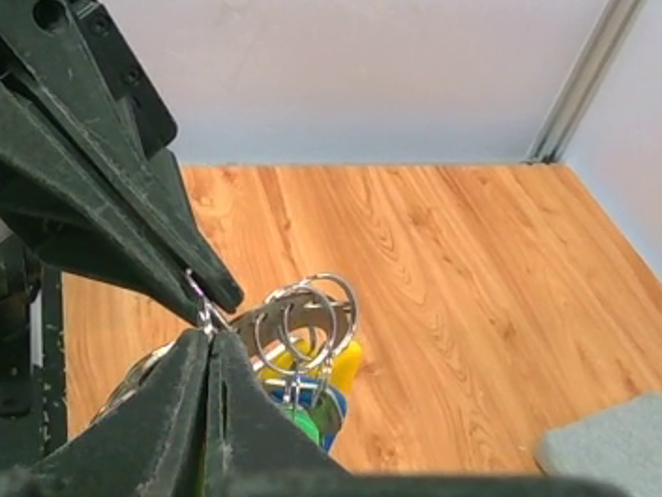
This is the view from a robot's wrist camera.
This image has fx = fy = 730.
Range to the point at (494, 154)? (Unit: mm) about 1112 millimetres
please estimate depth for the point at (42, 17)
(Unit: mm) about 169 millimetres
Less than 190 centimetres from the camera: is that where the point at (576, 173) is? yep
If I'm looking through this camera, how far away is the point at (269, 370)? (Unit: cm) about 17.1 centimetres
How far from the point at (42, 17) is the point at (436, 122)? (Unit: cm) about 89.9 centimetres
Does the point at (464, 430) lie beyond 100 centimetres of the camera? nope
